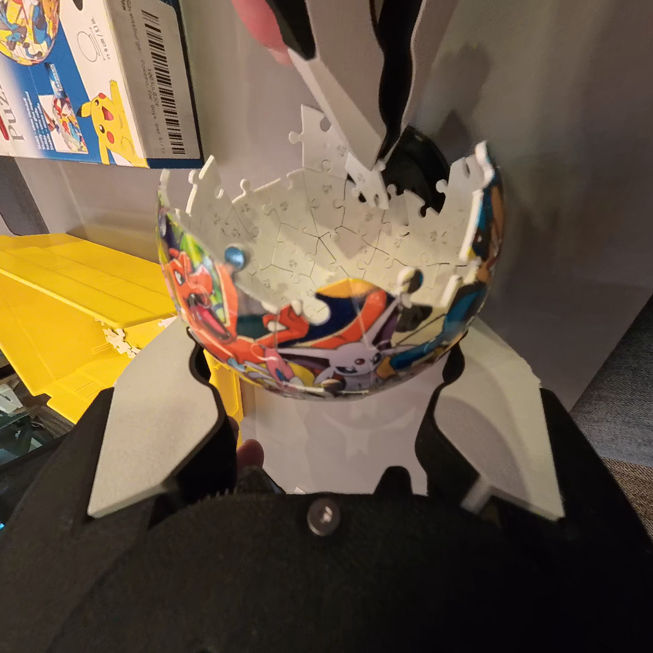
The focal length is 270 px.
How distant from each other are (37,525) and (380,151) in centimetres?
15.7

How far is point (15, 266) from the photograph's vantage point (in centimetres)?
22.9

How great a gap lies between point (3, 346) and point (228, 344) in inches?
17.50

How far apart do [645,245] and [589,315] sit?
1.52 inches

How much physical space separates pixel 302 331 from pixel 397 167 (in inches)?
5.08

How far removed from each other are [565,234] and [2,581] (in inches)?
8.49

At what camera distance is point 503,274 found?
0.518 feet

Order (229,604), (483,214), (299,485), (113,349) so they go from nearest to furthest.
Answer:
(229,604), (483,214), (299,485), (113,349)

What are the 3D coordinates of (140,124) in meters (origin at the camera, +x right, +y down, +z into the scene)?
(-0.111, -0.121, 0.164)

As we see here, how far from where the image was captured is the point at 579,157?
0.12 meters

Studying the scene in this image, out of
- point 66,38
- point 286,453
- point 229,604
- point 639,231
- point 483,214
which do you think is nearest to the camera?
point 229,604

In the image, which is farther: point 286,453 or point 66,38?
point 286,453

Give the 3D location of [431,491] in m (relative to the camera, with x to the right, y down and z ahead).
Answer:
(0.060, 0.094, 0.156)

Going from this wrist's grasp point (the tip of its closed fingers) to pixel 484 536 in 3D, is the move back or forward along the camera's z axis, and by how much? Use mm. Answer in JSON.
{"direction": "back", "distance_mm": 96}

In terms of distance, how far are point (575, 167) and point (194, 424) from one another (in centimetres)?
18.6

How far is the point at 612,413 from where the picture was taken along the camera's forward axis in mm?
185

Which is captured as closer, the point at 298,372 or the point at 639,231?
the point at 298,372

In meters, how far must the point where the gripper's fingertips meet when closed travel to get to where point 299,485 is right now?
0.34

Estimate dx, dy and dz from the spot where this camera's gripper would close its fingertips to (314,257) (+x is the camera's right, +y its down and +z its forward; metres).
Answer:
(-0.008, -0.035, 0.038)

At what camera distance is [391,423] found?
0.25 metres

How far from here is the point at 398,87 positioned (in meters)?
0.10

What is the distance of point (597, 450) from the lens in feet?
0.69

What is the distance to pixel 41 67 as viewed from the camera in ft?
0.56

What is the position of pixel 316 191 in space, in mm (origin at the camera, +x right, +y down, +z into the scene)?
(-6, -81, 164)

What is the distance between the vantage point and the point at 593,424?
19.6cm

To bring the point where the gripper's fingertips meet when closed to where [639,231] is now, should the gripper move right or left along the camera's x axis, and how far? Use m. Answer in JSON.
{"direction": "right", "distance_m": 0.144}

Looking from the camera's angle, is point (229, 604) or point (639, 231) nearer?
point (229, 604)
